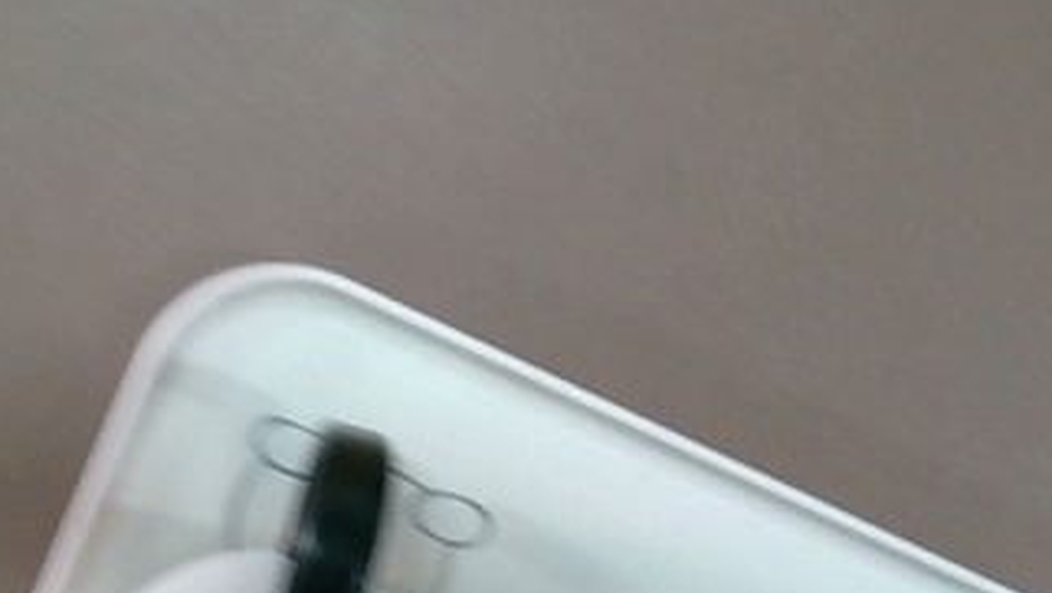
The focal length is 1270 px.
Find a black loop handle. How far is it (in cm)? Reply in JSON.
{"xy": [349, 483], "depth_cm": 28.5}
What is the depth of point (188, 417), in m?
0.293
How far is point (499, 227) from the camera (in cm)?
29.4
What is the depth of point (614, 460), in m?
0.304
